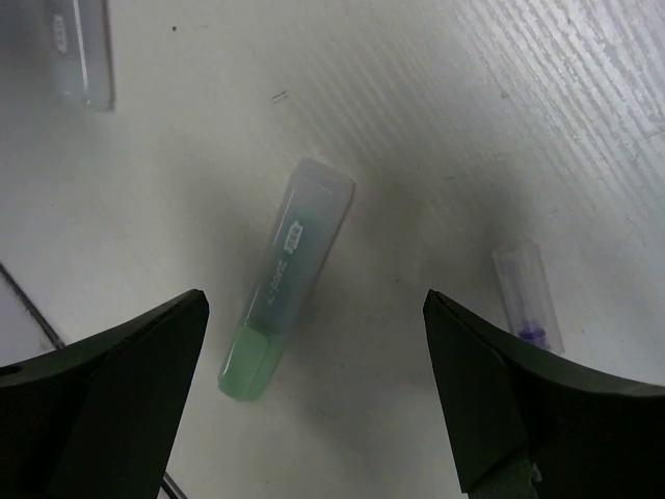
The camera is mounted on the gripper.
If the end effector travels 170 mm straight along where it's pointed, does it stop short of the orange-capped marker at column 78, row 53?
No.
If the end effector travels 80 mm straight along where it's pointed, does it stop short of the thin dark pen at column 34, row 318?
No.
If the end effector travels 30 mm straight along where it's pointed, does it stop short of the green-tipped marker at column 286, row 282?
No.
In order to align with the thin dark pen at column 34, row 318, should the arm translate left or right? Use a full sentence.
With respect to the fingers, the thin dark pen at column 34, row 318 is located on the left.
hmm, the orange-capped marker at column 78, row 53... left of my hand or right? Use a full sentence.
The side of the gripper that the orange-capped marker at column 78, row 53 is on is the left.
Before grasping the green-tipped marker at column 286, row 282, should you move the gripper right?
No.
